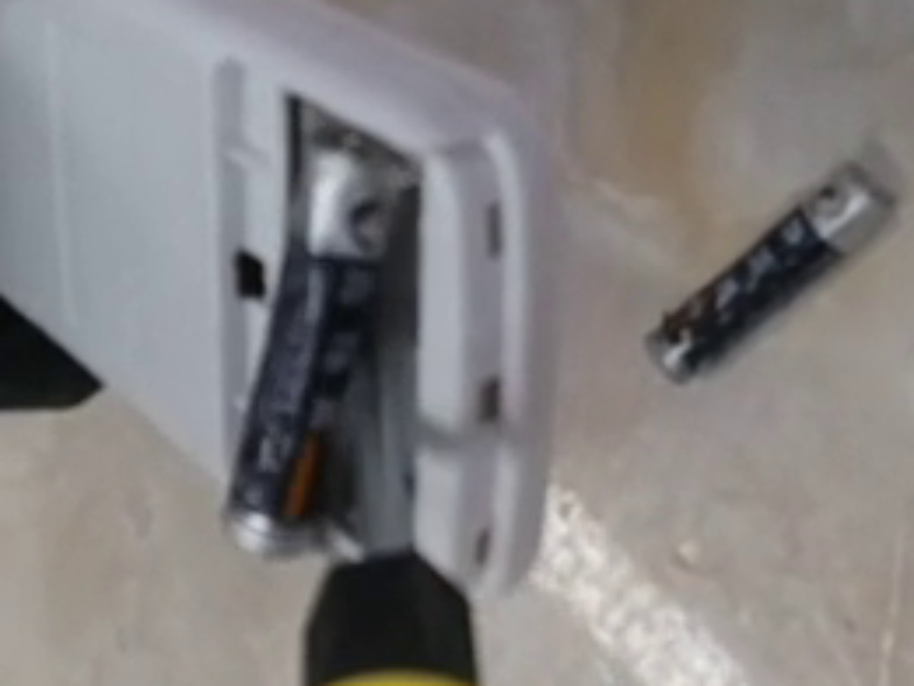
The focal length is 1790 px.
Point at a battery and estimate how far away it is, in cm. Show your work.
Pixel: (835, 222)
Opposite edges: (658, 366), (883, 182)
Span in pixels = √((883 − 658)² + (366 − 182)²) = 291 px
Physical span ≈ 4.4 cm
Distance = focal length × physical span ÷ span in pixels = 1790 × 4.4 ÷ 291 = 27.1 cm
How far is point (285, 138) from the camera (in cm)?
16.4
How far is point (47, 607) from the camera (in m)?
0.350
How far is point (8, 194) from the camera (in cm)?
21.3
